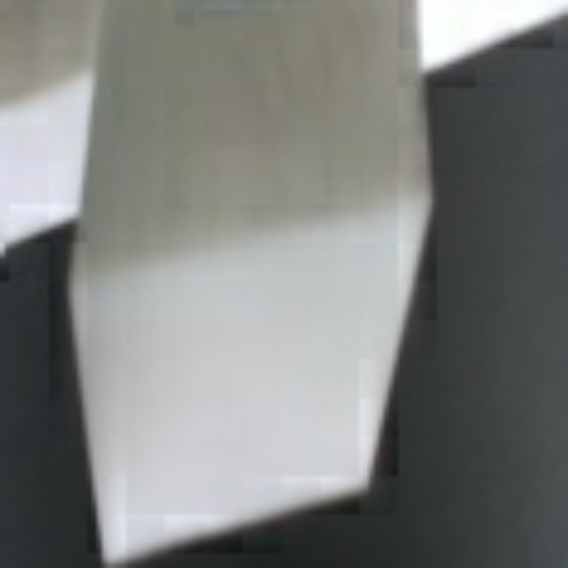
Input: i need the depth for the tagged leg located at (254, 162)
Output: Depth: 7.5 centimeters.
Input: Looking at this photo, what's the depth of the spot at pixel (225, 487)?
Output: Its depth is about 9.5 centimeters.
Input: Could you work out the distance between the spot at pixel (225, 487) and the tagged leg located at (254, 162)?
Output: 2.9 centimeters
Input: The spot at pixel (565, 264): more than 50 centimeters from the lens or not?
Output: Nope.
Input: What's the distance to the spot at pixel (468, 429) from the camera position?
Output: 28.9 centimeters from the camera.
